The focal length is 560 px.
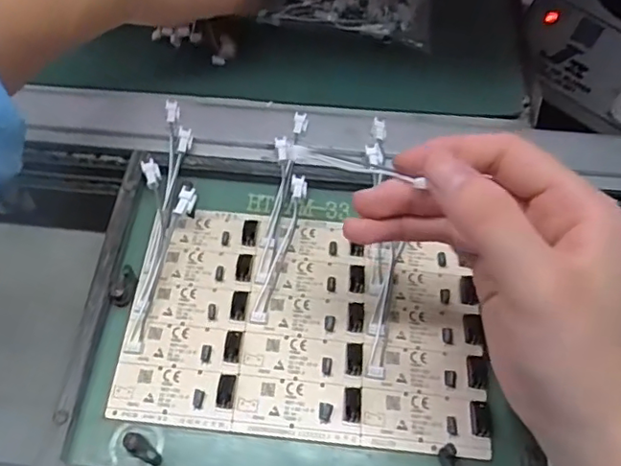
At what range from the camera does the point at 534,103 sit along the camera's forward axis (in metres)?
0.408

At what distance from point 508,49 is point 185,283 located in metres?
0.300

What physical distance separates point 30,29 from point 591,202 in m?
0.255

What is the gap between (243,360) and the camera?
11.91 inches

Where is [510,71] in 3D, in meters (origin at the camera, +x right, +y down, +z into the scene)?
(0.147, -0.119, 0.425)

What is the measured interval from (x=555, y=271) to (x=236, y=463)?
0.577ft

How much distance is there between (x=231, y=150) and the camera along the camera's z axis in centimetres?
37.1

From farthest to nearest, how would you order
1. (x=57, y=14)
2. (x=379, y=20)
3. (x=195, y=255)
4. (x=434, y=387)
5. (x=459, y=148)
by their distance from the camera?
(x=379, y=20) > (x=195, y=255) > (x=434, y=387) > (x=57, y=14) > (x=459, y=148)

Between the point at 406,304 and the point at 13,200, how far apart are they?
0.332 m

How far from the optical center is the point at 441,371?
30.8cm

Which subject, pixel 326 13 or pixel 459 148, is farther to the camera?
pixel 326 13

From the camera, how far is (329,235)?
345 millimetres

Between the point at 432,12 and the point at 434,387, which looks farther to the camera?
the point at 432,12

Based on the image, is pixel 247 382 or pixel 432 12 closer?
pixel 247 382

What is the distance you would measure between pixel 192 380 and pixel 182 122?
0.172 m

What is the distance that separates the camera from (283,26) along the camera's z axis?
0.435 m

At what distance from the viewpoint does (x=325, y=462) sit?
280mm

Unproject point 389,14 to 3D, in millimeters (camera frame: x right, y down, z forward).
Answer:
(61, -168, 439)

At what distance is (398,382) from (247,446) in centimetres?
8.6

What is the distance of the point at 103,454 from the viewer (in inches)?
10.83

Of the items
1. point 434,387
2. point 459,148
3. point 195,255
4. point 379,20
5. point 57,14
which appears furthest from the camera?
point 379,20

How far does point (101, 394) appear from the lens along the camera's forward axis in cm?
28.9

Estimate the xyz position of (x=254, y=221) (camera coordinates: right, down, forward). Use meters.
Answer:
(-0.035, -0.007, 0.346)
